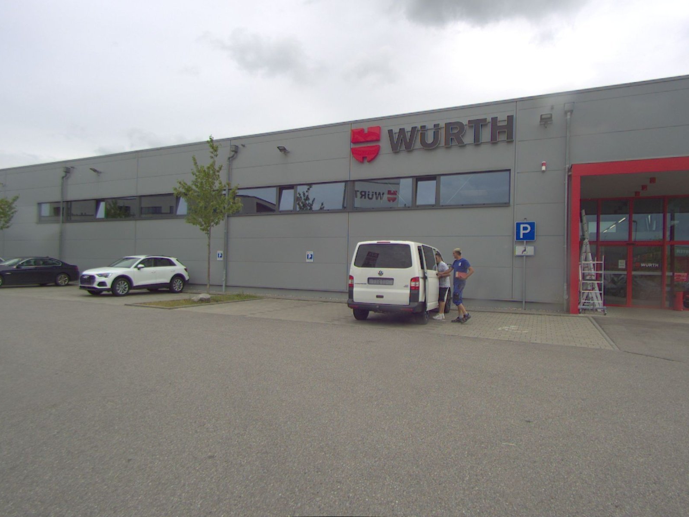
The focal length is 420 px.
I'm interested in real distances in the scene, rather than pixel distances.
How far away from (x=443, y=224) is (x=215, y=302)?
817 centimetres

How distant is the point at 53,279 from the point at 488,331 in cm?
2155

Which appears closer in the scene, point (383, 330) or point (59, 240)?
point (383, 330)

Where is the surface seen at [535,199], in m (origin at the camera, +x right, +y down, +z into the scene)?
(6.16, -1.83, 13.84)

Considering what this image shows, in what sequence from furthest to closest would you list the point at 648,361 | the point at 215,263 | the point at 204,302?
the point at 215,263 → the point at 204,302 → the point at 648,361

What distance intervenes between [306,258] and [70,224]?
606 inches

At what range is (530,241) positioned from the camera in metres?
13.9

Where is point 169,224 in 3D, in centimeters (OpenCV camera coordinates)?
(-849, -157, 2048)

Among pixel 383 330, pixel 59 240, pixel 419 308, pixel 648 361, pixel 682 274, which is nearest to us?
pixel 648 361

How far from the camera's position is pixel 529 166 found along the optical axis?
1394 cm

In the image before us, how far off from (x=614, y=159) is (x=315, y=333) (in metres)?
10.2

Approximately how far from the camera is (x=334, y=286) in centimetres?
1678

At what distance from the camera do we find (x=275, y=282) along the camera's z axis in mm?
17943

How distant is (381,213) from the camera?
52.6ft

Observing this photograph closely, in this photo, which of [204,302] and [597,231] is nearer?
[204,302]

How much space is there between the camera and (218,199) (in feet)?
49.0

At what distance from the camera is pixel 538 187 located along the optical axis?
13.8 meters

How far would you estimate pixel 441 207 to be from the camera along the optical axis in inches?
594

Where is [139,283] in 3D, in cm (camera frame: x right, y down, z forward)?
(-831, 97, 1703)

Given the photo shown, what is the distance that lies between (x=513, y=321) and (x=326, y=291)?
8.06 m

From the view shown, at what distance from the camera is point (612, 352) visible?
722 cm

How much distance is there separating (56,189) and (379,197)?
37.7 meters

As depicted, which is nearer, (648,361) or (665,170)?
(648,361)
